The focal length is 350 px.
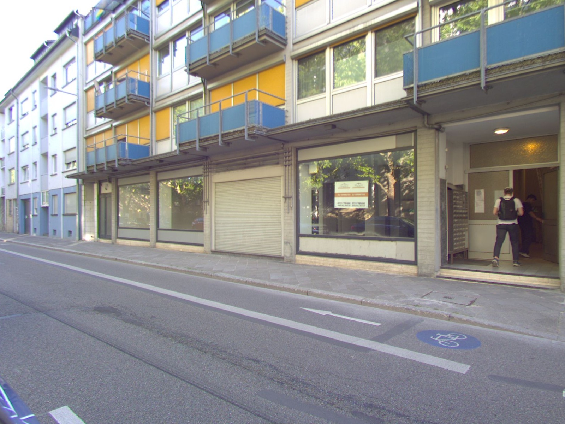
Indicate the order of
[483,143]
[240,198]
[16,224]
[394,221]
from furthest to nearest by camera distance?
[16,224] > [394,221] > [240,198] > [483,143]

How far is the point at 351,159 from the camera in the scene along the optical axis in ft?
32.7

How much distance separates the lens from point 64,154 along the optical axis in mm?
23503

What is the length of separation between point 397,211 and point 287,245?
25.6 feet

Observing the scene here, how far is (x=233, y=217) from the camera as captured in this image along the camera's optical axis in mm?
12300

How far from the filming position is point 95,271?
10350mm

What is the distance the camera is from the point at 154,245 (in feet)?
51.3

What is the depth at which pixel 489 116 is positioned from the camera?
7.35 metres

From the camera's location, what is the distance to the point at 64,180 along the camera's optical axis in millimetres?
23170

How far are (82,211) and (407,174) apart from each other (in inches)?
731

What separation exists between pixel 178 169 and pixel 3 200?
3305cm

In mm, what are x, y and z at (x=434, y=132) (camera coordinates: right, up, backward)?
(3357, 1703, -7841)

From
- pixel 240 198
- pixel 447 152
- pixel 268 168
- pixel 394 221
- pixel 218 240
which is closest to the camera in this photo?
pixel 447 152

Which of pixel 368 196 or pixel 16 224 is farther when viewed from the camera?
pixel 16 224

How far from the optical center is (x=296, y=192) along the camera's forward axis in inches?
411

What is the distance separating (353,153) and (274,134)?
7.23 feet

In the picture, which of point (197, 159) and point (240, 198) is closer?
point (240, 198)

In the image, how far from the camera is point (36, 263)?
483 inches

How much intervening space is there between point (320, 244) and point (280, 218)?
1700 mm

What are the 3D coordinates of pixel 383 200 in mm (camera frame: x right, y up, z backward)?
(4269, 454, -14940)

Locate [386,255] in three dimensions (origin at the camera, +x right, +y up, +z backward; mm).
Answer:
(2549, -1030, -8632)

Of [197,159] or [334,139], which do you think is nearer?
[334,139]

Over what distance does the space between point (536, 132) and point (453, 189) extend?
2.33 m
